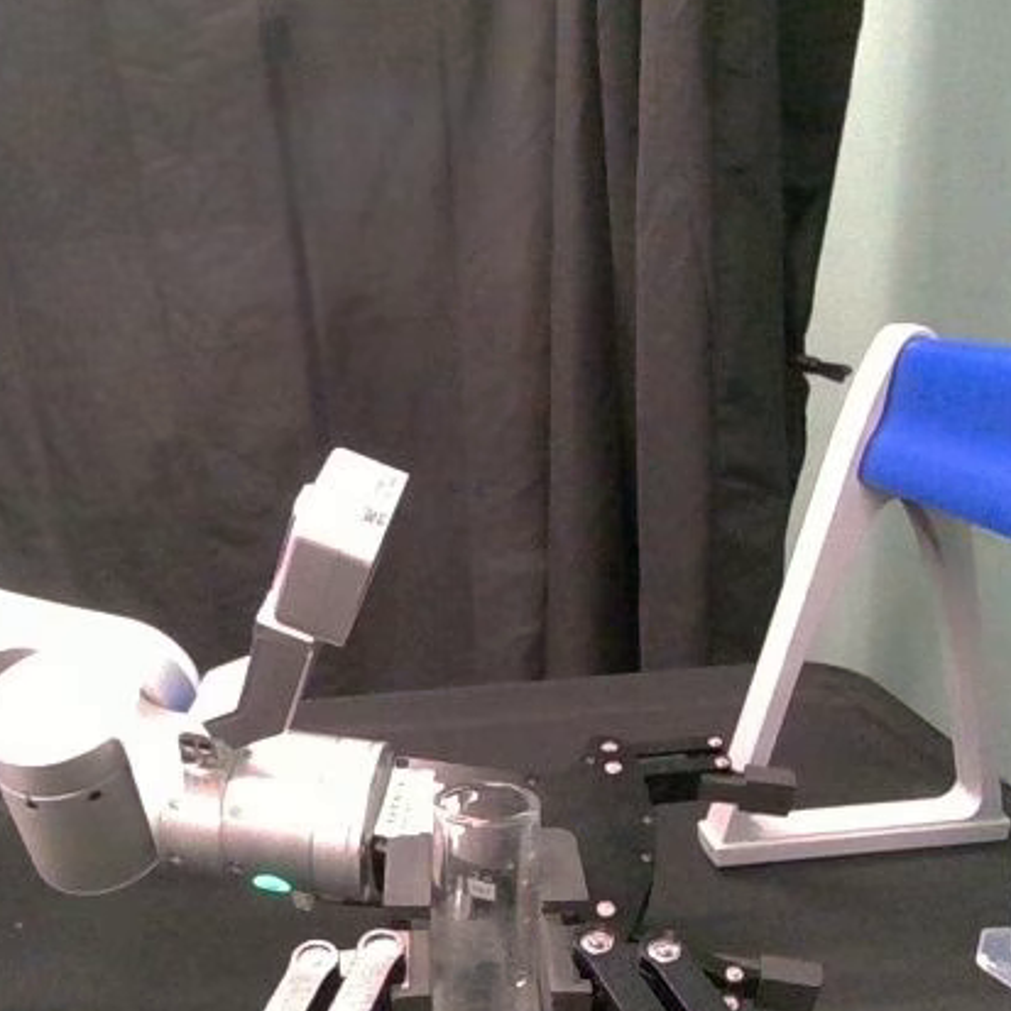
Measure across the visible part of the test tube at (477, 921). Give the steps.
Real span ≈ 1.7 cm
Edge pixels: (432, 921), (539, 921)
Span in the image = 539 - 432 = 107 px
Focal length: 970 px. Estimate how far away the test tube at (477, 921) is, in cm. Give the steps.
Depth = focal length × real span / span in the image = 970 × 1.7 / 107 = 15.4 cm
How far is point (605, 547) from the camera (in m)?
0.99
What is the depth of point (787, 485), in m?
0.86
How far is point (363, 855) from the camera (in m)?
0.33
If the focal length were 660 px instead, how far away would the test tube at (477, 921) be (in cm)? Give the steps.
Depth = focal length × real span / span in the image = 660 × 1.7 / 107 = 10.5 cm
